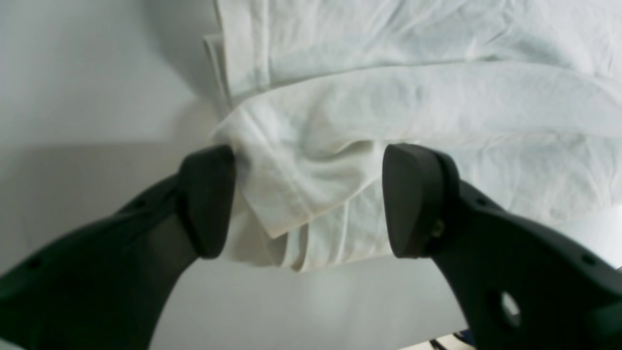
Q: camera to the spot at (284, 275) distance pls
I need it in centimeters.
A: around 15.9 centimeters
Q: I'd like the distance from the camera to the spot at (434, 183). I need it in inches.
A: around 3.0 inches
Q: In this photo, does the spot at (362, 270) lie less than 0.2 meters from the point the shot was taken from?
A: yes
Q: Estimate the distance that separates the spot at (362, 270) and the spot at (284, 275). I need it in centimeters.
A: around 5.2 centimeters
